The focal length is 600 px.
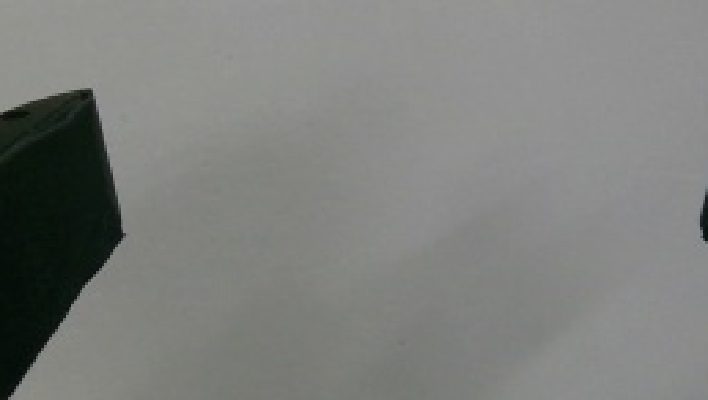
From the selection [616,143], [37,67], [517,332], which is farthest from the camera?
[37,67]

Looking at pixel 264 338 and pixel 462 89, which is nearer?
pixel 264 338

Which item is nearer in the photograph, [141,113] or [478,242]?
[478,242]

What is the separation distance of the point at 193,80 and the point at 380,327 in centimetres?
11.5

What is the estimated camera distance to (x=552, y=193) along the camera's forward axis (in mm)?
194

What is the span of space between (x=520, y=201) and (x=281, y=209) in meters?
0.077

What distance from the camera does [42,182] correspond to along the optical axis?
76 millimetres

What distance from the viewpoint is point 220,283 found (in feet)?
0.595

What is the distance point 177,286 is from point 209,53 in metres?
0.094

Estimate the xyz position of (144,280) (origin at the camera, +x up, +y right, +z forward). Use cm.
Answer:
(-2.4, -6.3, 18.2)

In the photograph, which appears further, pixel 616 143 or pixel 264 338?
pixel 616 143

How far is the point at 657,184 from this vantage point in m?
0.194

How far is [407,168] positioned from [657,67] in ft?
0.353

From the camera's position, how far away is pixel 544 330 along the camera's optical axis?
171 millimetres

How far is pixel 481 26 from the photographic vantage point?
233 millimetres

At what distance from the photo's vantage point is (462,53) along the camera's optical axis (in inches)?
8.86

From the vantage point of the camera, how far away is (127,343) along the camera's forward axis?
0.568 ft

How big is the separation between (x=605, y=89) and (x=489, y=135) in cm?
5.0

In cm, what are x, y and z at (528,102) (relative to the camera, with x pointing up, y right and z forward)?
(3.5, 6.4, 21.3)

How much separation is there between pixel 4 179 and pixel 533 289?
0.146 meters

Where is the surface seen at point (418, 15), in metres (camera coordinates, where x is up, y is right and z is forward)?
(0.075, 0.026, 0.236)

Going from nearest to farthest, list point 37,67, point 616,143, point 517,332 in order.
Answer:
point 517,332, point 616,143, point 37,67

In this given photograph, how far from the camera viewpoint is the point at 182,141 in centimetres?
20.8
